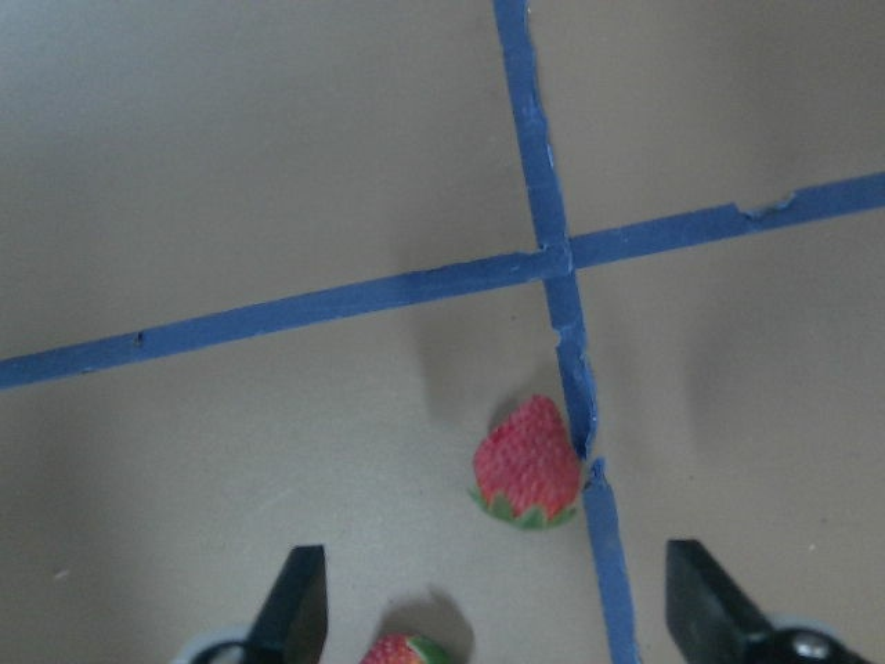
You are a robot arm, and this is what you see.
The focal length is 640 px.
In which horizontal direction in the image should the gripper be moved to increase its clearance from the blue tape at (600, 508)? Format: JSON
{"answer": "left"}
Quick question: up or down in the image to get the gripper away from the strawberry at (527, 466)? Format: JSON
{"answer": "down"}
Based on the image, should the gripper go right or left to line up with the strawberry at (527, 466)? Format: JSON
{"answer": "right"}
